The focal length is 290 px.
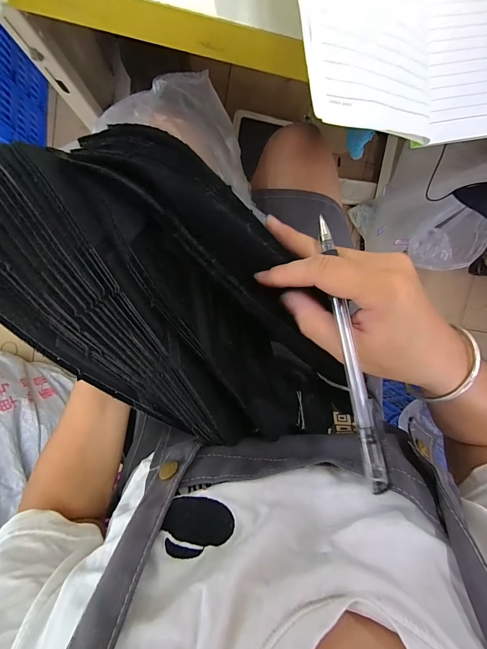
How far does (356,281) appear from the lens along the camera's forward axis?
0.15 metres

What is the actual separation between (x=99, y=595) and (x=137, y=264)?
0.18 m

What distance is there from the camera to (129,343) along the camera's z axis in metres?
0.18

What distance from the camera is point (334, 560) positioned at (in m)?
0.16

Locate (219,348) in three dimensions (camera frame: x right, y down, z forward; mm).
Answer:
(-18, 18, 215)

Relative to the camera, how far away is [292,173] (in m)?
0.37

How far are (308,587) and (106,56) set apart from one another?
1.03 meters

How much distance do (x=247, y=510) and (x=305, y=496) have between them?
4.1 cm

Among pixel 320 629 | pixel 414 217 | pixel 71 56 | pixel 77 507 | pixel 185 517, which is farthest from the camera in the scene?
pixel 414 217

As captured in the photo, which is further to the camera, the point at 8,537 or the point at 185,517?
the point at 8,537

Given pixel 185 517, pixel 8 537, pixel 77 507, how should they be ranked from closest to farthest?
pixel 185 517
pixel 8 537
pixel 77 507

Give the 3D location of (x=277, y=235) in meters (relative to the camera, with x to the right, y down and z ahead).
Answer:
(0.023, -0.062, 0.200)

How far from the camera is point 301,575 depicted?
15.3 cm

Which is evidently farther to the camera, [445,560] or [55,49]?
[55,49]

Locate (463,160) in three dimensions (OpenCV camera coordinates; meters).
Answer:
(0.411, -0.306, 0.542)

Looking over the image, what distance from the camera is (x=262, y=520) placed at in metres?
0.18

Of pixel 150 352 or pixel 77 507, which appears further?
pixel 77 507

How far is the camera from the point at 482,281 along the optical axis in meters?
1.01

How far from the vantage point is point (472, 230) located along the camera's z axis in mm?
621

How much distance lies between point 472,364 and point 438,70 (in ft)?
0.73

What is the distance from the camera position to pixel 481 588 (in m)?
0.15

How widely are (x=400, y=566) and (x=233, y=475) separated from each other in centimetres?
11.0

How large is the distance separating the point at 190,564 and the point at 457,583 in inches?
5.91
